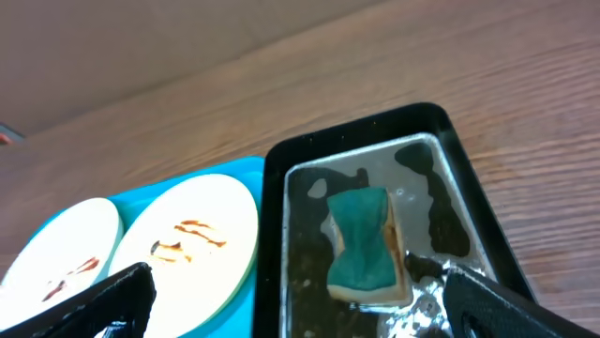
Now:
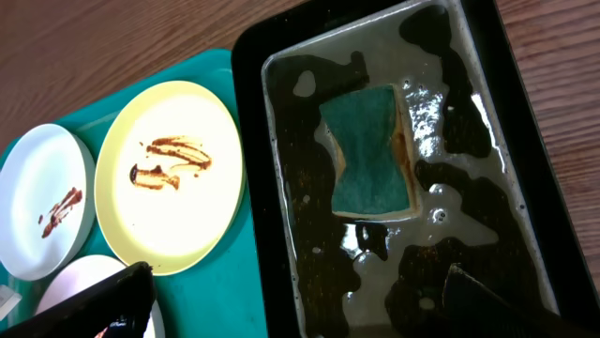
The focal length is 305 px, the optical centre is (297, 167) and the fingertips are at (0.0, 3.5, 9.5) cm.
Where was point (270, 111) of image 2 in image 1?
[287, 205]
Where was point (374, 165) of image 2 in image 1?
[367, 247]
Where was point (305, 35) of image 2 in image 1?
[323, 152]
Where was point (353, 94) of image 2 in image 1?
[355, 191]
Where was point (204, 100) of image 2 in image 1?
[235, 191]
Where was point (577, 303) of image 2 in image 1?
out of view
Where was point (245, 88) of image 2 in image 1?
[270, 185]
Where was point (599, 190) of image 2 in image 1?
[569, 291]
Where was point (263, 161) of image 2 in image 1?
[274, 242]
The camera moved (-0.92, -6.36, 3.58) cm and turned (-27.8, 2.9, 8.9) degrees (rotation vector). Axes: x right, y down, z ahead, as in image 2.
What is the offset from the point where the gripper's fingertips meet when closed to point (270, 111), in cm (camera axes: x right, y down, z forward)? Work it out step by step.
Same point in image 1: (287, 205)
Lens distortion: small
Without the rotation = (287, 205) rotated by (27.8, -2.9, -8.9) degrees = (264, 55)
Shift in y = 55 - 111 = -56 px
Pixels from centre = 55 - 167 = -112 px
Depth = (focal length * move down - pixels from centre * move ahead) / shift = (305 * (-6.36) - (-112) * 3.58) / (-56) = (-1939.8 - (-400.96)) / (-56) = -1538.84 / (-56) = 27.5 cm
Right of the camera = (x - centre x) * depth / focal length = (270 - 297) * 27.5 / 305 = -2.4 cm
Down from the camera = (y - centre y) * depth / focal length = (111 - 167) * 27.5 / 305 = -5.0 cm
From the fingertips = (right, down, depth) - fingertips = (-2.4, -5.0, 27.5) - (0.0, 3.5, 9.5) = (-2.4, -8.5, 18.0) cm
Between the fingers? no
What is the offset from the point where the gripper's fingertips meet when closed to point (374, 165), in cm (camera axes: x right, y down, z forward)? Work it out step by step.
Same point in image 1: (367, 247)
Lens distortion: small
Without the rotation = (367, 247) rotated by (27.8, -2.9, -8.9) degrees = (351, 86)
Shift in y = 86 - 165 = -79 px
Pixels from centre = 86 - 167 = -81 px
Depth = (focal length * move down - pixels from centre * move ahead) / shift = (305 * (-6.36) - (-81) * 3.58) / (-79) = (-1939.8 - (-289.98)) / (-79) = -1649.82 / (-79) = 20.9 cm
Right of the camera = (x - centre x) * depth / focal length = (374 - 297) * 20.9 / 305 = 5.3 cm
Down from the camera = (y - centre y) * depth / focal length = (165 - 167) * 20.9 / 305 = -0.1 cm
From the fingertips = (right, down, depth) - fingertips = (5.3, -0.1, 20.9) - (0.0, 3.5, 9.5) = (5.3, -3.6, 11.4) cm
Between the fingers? no
